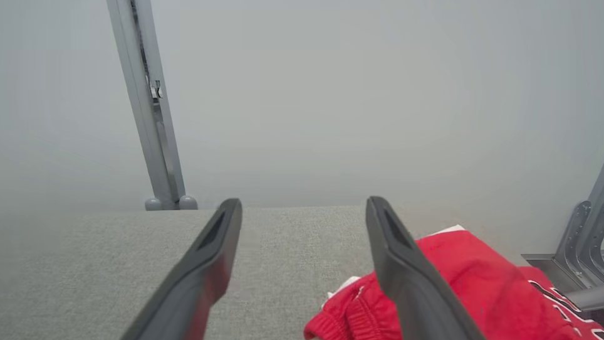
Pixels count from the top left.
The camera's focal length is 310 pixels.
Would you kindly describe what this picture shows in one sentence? Two dark gripper fingers reach over a speckled grey surface towards a crumpled red cloth item with white and black details, with a plain pale wall and metal framing behind.
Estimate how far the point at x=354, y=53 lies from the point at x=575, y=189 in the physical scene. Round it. 62 cm
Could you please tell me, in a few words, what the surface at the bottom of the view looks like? A flat, speckled grey surface
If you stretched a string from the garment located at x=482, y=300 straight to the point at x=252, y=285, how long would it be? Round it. 19 cm
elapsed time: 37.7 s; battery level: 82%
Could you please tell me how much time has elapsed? The elapsed time is 37.7 s.
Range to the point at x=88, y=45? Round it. 58 cm
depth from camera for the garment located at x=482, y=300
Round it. 19 cm
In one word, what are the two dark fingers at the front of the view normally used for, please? Gripping
